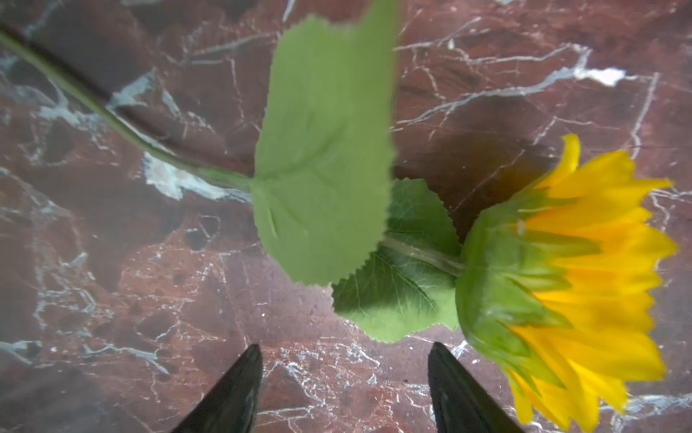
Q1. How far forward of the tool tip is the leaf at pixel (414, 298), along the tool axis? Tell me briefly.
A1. Still 26 millimeters.

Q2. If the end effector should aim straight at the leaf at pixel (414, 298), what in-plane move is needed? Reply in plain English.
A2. 34 millimeters to the right and 1 millimeter up in the gripper's frame.

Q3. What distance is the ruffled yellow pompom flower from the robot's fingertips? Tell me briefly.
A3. Looks like 83 millimeters.

